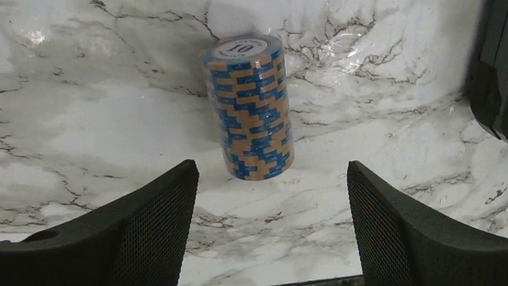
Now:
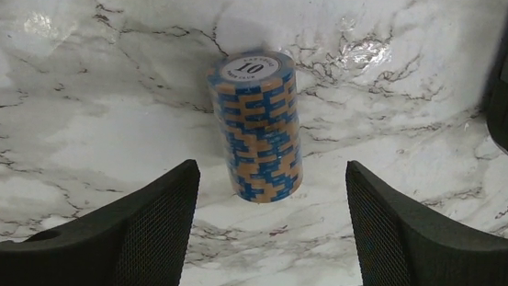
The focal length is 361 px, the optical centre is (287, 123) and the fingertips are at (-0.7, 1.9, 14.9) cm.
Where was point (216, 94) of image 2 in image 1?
[208, 72]
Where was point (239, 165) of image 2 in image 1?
[232, 143]
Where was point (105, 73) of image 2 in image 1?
[102, 57]
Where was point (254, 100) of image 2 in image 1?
[244, 75]
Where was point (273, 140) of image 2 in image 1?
[264, 116]
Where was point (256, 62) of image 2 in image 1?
[246, 44]
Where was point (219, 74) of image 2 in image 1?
[211, 55]
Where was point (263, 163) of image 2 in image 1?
[255, 139]
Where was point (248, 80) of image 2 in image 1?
[239, 57]
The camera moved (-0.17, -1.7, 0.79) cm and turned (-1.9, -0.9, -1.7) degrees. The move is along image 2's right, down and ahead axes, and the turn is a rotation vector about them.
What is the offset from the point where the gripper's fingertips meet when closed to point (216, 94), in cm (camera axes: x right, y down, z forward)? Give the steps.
Same point in image 1: (208, 72)
Lens distortion: small
Without the rotation = (208, 72) rotated by (1.9, 0.9, 1.7) degrees = (215, 58)
Parallax in y = 58 - 94 = -36 px
Pixels from centre = 58 - 123 = -65 px
Depth = (focal length * move down - pixels from centre * move ahead) / parallax = (361 * (-1.7) - (-65) * 0.79) / (-36) = (-613.7 - (-51.35)) / (-36) = -562.35 / (-36) = 15.6 cm
Right of the camera = (x - centre x) * depth / focal length = (216 - 287) * 15.6 / 361 = -3.1 cm
Down from the camera = (y - centre y) * depth / focal length = (94 - 123) * 15.6 / 361 = -1.3 cm
Offset = (right, down, depth) - fingertips = (-3.1, -1.3, 15.6) - (-0.7, 1.9, 14.9) = (-2.4, -3.2, 0.7) cm
Between the fingers? no
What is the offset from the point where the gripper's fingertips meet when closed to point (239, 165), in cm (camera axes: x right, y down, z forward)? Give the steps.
Same point in image 1: (232, 143)
Lens distortion: small
Without the rotation = (232, 143) rotated by (1.9, 0.9, 1.7) degrees = (237, 129)
Parallax in y = 129 - 165 = -36 px
Pixels from centre = 129 - 123 = 6 px
Depth = (focal length * move down - pixels from centre * move ahead) / parallax = (361 * (-1.7) - 6 * 0.79) / (-36) = (-613.7 - 4.74) / (-36) = -618.44 / (-36) = 17.2 cm
Right of the camera = (x - centre x) * depth / focal length = (239 - 287) * 17.2 / 361 = -2.3 cm
Down from the camera = (y - centre y) * depth / focal length = (165 - 123) * 17.2 / 361 = 2.0 cm
Offset = (right, down, depth) - fingertips = (-2.3, 2.0, 17.2) - (-0.7, 1.9, 14.9) = (-1.6, 0.1, 2.3) cm
Between the fingers? no
